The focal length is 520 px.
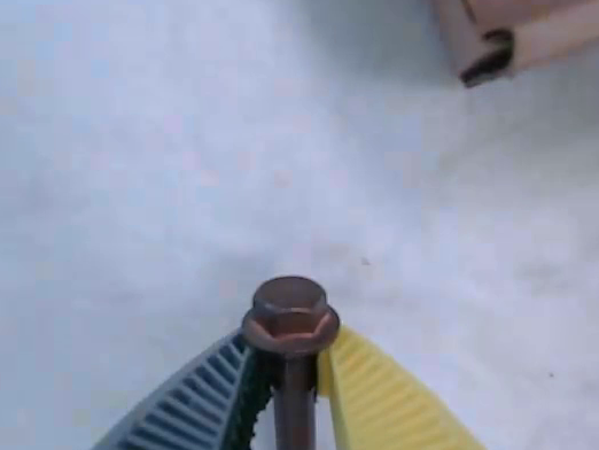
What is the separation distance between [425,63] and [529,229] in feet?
0.165

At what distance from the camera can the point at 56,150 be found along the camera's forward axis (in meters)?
0.151

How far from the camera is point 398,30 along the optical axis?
0.437 ft

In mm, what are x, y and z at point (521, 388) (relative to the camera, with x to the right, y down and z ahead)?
(60, 44, 138)

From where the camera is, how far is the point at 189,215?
14.9 cm

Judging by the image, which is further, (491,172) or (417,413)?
(491,172)

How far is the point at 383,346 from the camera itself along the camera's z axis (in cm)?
14.2

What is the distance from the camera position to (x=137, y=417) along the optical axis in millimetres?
94

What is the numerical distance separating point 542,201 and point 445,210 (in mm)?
24

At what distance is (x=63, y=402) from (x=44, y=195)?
0.210 feet

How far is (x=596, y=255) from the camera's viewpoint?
13.1cm

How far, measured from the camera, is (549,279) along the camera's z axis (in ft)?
0.439

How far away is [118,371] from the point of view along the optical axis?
6.20 inches

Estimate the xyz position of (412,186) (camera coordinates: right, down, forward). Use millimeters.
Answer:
(30, -10, 137)

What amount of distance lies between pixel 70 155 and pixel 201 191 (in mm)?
39

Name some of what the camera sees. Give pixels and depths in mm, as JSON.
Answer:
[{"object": "bolt", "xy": [290, 313], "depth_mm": 110}]

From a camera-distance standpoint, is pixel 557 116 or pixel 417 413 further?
pixel 557 116
